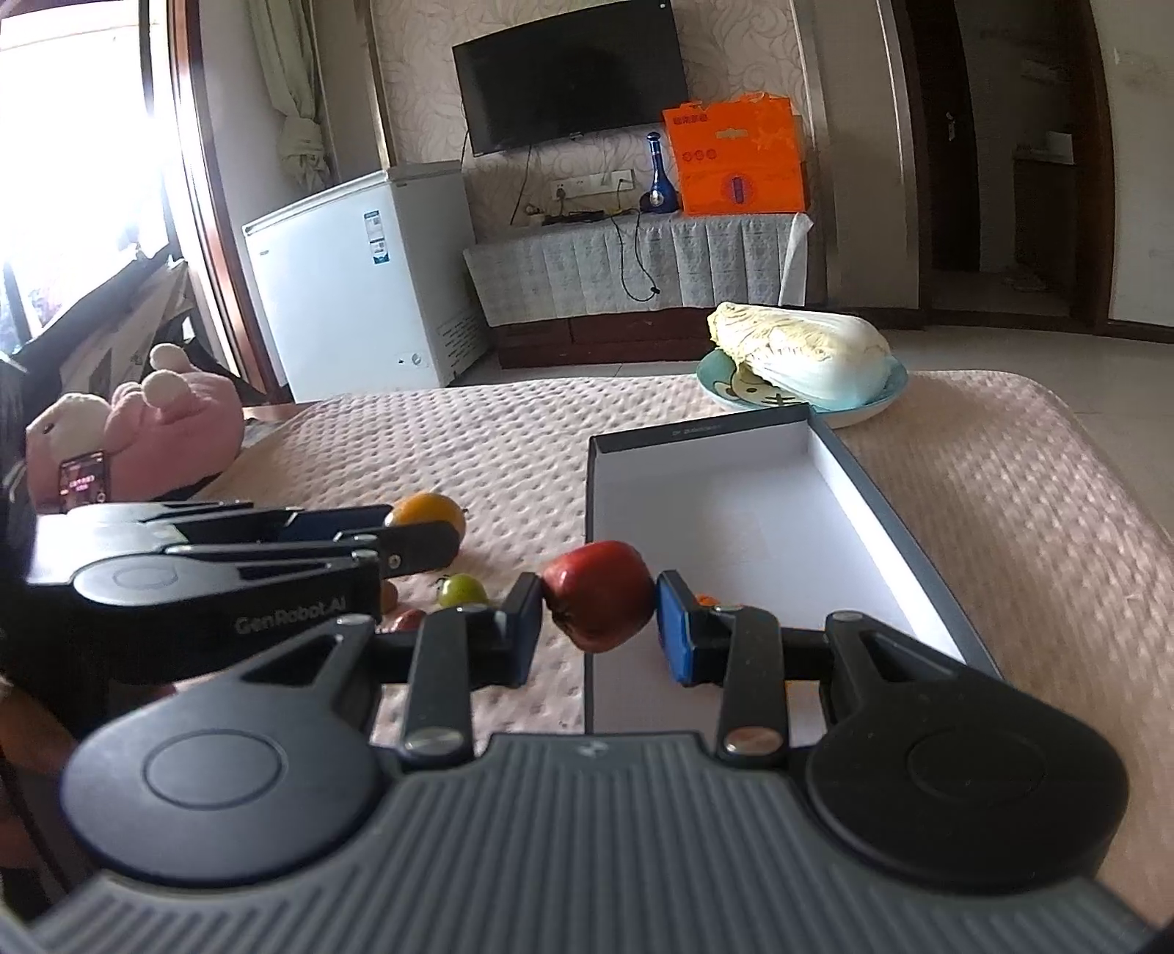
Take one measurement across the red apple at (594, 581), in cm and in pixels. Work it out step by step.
True size ~ 2.8 cm
Endpoints: (580, 548), (622, 644)
Size in pixels = sqrt((622 - 580)**2 + (644 - 548)**2) = 105 px
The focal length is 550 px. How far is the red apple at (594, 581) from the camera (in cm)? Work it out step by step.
Depth = focal length * true size / size in pixels = 550 * 2.8 / 105 = 14.7 cm
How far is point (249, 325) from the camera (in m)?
2.09
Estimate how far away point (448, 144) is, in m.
2.11
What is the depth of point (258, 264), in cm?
188.6
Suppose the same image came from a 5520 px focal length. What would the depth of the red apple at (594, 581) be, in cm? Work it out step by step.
Depth = focal length * true size / size in pixels = 5520 * 2.8 / 105 = 147.2 cm
